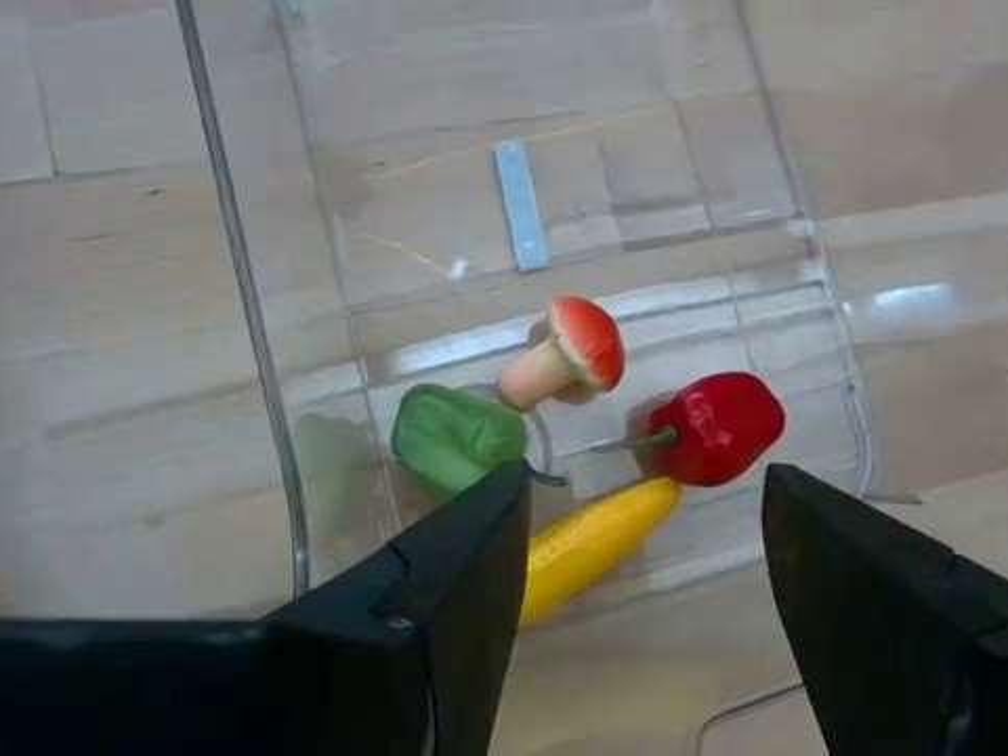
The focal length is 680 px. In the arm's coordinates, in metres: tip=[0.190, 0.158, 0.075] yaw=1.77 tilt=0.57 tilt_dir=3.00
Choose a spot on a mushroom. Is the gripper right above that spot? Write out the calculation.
Mushroom: pixel (576, 360)
Spot straight below the gripper: (544, 509)
Error right in the image: about 0.005 m
Error up in the image: about 0.039 m
Image right, in the arm's axes = (cos(yaw), sin(yaw)) = (cos(1.77), sin(1.77)) = (-0.198, 0.980)
Image up, in the arm's axes = (-sin(yaw), cos(yaw)) = (-0.980, -0.198)
Move = error right * image right + error up * image up = 0.005 * (-0.198, 0.980) + 0.039 * (-0.980, -0.198) = (-0.039, -0.003) m
Target = tip + move = (0.190, 0.158) + (-0.039, -0.003) = (0.151, 0.155) m
Length of the move = sqrt((-0.039)^2 + (-0.003)^2) = 0.039 m
Lined up (within 0.02 m)? 0.039 >= 0.02, so no
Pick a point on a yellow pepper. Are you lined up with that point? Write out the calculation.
Yellow pepper: pixel (580, 547)
Spot straight below the gripper: (544, 509)
Error right in the image: about 0.007 m
Error up in the image: about -0.011 m
Image right, in the arm's axes = (cos(yaw), sin(yaw)) = (cos(1.77), sin(1.77)) = (-0.198, 0.980)
Image up, in the arm's axes = (-sin(yaw), cos(yaw)) = (-0.980, -0.198)
Move = error right * image right + error up * image up = 0.007 * (-0.198, 0.980) + (-0.011) * (-0.980, -0.198) = (0.009, 0.009) m
Target = tip + move = (0.190, 0.158) + (0.009, 0.009) = (0.199, 0.167) m
Length of the move = sqrt(0.009^2 + 0.009^2) = 0.013 m
Lined up (within 0.02 m)? 0.013 < 0.02, so yes
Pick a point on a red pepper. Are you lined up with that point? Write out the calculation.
Red pepper: pixel (717, 427)
Spot straight below the gripper: (544, 509)
Error right in the image: about 0.043 m
Error up in the image: about 0.022 m
Image right, in the arm's axes = (cos(yaw), sin(yaw)) = (cos(1.77), sin(1.77)) = (-0.198, 0.980)
Image up, in the arm's axes = (-sin(yaw), cos(yaw)) = (-0.980, -0.198)
Move = error right * image right + error up * image up = 0.043 * (-0.198, 0.980) + 0.022 * (-0.980, -0.198) = (-0.030, 0.038) m
Target = tip + move = (0.190, 0.158) + (-0.030, 0.038) = (0.160, 0.196) m
Length of the move = sqrt((-0.030)^2 + 0.038^2) = 0.048 m
Lined up (within 0.02 m)? 0.048 >= 0.02, so no
